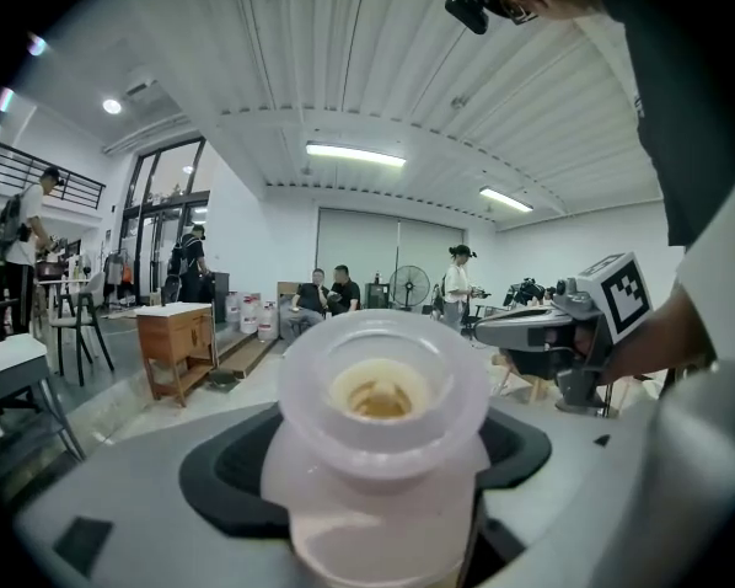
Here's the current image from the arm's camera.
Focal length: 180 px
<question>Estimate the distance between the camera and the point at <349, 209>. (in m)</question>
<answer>3.56 m</answer>
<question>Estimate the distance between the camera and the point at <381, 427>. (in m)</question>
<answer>0.07 m</answer>
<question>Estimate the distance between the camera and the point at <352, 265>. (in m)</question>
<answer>3.75 m</answer>
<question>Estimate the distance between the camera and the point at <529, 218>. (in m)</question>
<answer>3.07 m</answer>
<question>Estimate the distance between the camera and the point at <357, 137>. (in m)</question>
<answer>1.86 m</answer>
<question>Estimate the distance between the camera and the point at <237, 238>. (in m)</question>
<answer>3.16 m</answer>
